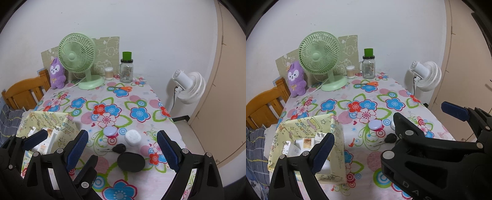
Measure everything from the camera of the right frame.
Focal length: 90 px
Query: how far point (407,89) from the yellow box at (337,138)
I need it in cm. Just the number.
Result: 95.5
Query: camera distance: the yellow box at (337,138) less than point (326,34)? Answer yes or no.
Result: yes
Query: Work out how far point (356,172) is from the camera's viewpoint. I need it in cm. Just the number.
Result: 19.6
